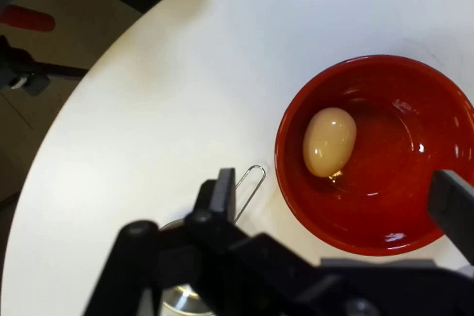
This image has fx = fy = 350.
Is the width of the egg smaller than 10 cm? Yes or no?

yes

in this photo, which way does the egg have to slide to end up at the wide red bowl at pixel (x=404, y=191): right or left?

right

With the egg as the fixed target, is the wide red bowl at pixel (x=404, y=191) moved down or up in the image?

up

